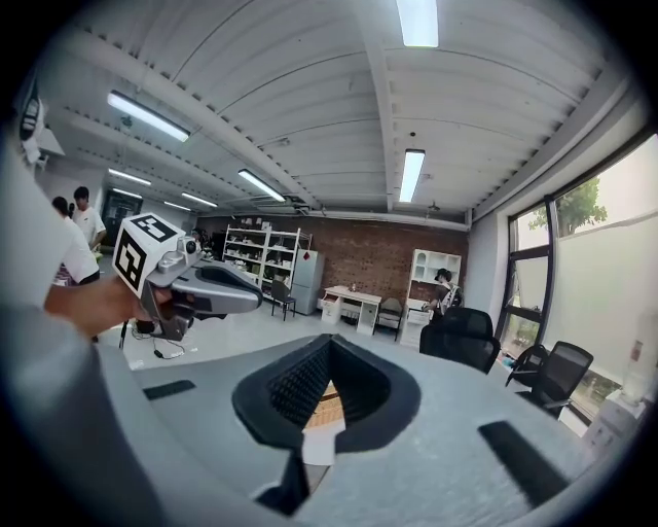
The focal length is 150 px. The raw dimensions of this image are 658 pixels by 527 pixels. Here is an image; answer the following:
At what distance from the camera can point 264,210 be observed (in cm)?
474.6

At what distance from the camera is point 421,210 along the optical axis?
10.924 feet

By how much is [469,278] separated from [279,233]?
4.689 metres

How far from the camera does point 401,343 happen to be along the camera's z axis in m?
2.714

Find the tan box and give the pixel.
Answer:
[327,407]

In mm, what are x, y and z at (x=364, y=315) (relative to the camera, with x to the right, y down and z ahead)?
(768, 1224, 3268)

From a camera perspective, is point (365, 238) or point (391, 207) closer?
point (391, 207)

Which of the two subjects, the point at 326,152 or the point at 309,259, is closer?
the point at 326,152

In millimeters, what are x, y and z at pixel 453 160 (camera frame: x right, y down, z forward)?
(1657, -1334, 1519)

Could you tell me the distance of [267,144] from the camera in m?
1.981

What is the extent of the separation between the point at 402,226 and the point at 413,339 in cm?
250.7

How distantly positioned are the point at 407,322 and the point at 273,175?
12.633 feet

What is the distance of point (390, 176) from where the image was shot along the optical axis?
6.862ft

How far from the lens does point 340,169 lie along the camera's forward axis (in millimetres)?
2467

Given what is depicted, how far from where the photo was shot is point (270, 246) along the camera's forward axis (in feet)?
15.100

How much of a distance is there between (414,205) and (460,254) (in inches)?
61.37

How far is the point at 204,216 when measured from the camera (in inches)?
225.49

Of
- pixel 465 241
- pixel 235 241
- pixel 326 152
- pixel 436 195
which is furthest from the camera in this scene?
pixel 235 241
